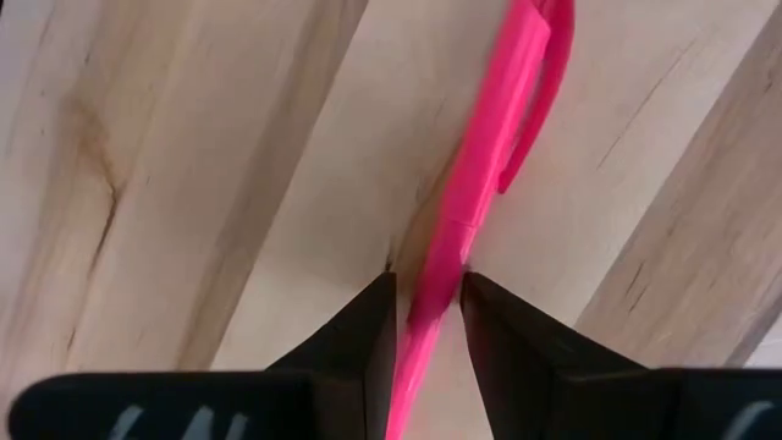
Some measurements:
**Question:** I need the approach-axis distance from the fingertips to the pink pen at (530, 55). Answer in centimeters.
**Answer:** 0.7cm

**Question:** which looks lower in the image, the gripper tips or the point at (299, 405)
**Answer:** the point at (299, 405)

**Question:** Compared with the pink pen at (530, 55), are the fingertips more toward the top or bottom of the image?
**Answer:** bottom

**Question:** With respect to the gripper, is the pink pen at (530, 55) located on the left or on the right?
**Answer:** right

